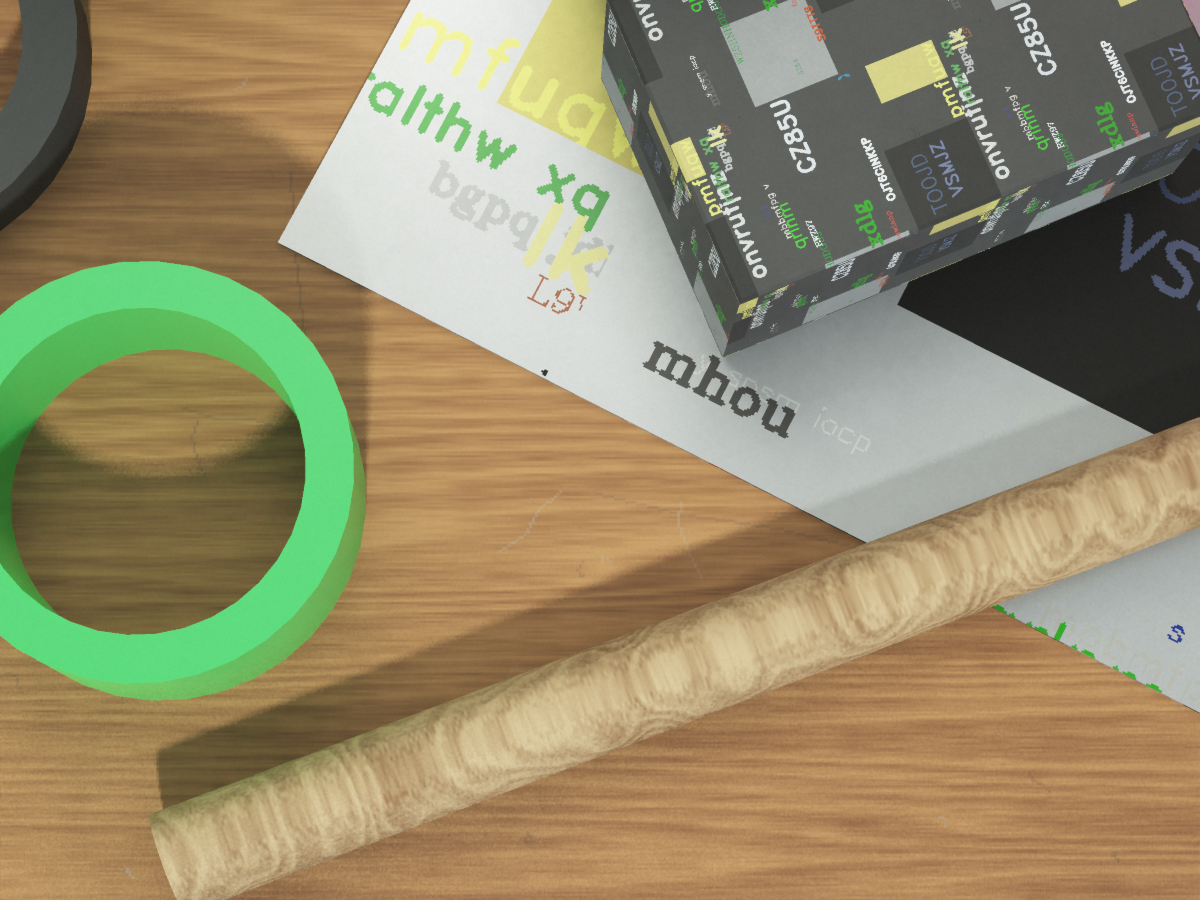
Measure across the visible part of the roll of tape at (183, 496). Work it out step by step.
True span ≈ 10.3 cm
Opposite edges: (183, 265), (183, 699)
Span in pixels = 699 - 265 = 434 px
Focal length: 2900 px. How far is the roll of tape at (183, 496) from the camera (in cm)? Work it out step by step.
Distance = focal length × true span / span in pixels = 2900 × 10.3 / 434 = 68.8 cm
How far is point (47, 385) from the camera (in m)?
0.702
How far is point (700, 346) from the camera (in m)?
0.719
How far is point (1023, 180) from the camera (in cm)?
66.2
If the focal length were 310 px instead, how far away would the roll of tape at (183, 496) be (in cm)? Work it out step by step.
Distance = focal length × true span / span in pixels = 310 × 10.3 / 434 = 7.4 cm
